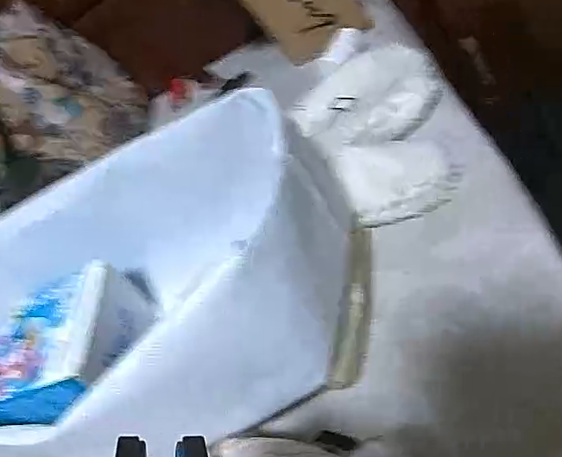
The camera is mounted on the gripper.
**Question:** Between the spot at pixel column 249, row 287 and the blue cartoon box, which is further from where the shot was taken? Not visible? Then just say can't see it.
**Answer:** the blue cartoon box

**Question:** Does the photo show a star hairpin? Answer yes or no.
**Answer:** no

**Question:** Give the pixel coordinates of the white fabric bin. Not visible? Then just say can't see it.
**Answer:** column 249, row 322

